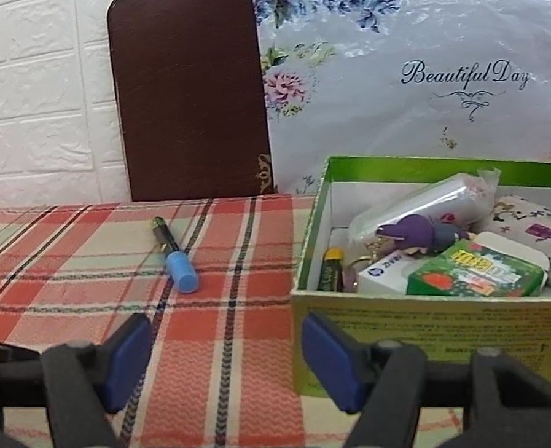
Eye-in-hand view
Of the spot at pixel (21, 340) and the spot at pixel (530, 115), the one nearer the lens is the spot at pixel (21, 340).
In this image, the depth of the spot at pixel (136, 11) is roughly 45 cm.
The camera sees the spot at pixel (113, 192) at a depth of 54 cm.
The estimated depth of the spot at pixel (390, 104) from the camera is 49 cm.
The spot at pixel (241, 53) appears at a camera distance of 46 cm.
The estimated depth of the spot at pixel (63, 50) from the camera is 47 cm.
The segment joining the spot at pixel (113, 192) and the spot at pixel (530, 115) has a length of 53 cm.
